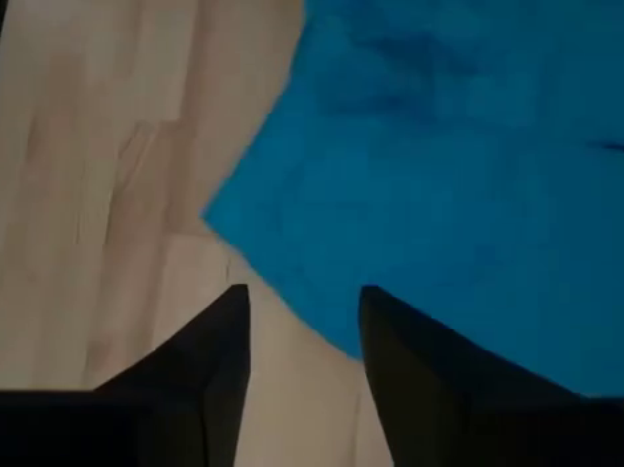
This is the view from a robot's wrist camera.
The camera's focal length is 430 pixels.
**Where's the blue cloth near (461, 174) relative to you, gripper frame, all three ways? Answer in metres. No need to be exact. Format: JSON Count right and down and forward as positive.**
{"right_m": 0.09, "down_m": 0.00, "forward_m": 0.12}

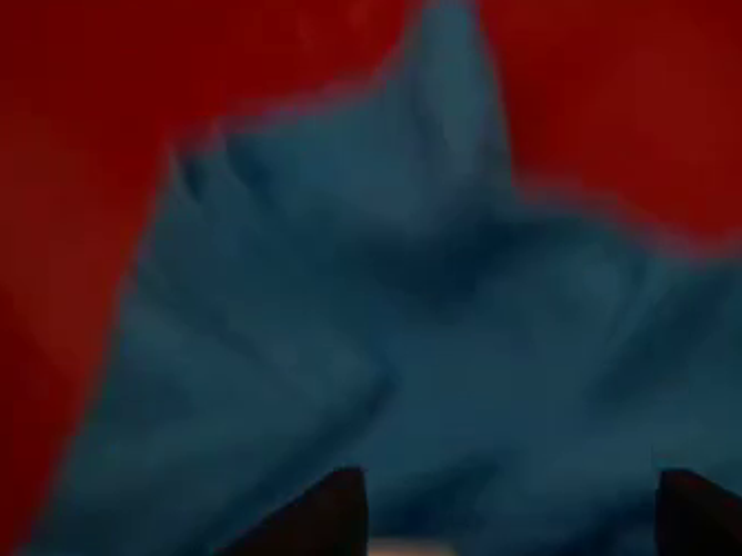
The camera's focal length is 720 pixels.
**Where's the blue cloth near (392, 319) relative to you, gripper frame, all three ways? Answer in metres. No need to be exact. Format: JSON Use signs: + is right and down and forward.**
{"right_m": -0.02, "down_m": -0.01, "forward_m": 0.07}

